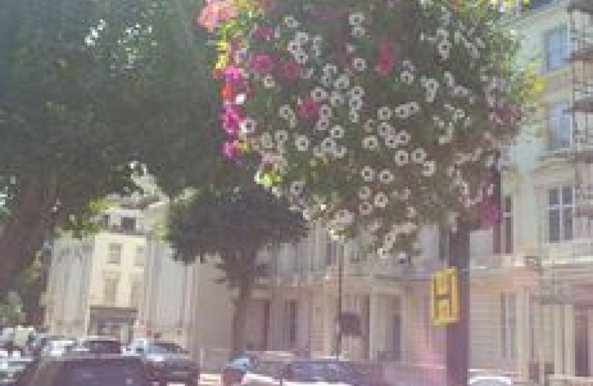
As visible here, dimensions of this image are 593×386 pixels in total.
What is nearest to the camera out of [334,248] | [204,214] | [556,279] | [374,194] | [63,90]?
[374,194]

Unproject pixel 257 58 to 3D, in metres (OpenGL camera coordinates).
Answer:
(-0.28, 0.97, -7.19)

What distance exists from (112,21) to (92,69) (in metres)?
1.18

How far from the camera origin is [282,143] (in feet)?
23.4

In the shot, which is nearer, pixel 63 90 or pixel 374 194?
pixel 374 194

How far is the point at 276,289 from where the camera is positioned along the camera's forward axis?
57.2 metres

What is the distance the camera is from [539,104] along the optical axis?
7.99 m

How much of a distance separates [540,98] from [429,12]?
1.63m

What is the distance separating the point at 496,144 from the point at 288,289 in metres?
48.4

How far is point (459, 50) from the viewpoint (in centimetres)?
709

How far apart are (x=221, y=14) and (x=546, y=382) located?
91.0ft

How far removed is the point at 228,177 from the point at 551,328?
56.8ft

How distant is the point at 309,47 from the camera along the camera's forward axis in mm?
7023

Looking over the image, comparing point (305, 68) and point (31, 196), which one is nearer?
point (305, 68)

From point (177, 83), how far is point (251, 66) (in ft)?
44.7

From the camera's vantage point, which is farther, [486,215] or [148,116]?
[148,116]

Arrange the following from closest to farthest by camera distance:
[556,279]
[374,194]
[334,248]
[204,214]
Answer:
[374,194] → [556,279] → [204,214] → [334,248]

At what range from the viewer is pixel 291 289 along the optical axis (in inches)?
2158

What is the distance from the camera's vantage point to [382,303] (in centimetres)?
4538

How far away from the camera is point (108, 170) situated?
2208 centimetres

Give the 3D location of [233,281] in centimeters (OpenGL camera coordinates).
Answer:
(-292, -407, -4559)

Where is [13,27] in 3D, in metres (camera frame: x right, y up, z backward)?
(-5.82, 3.40, -20.30)

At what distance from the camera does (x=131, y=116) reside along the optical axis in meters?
20.9
